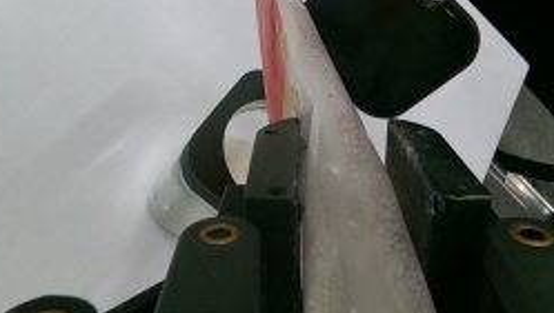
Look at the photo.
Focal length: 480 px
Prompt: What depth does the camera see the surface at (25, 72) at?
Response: around 10.7 in

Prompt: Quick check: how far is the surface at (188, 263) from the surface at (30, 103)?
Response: around 9.3 in

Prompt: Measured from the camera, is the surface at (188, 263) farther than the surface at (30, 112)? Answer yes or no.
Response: no

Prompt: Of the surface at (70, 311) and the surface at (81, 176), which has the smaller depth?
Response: the surface at (70, 311)

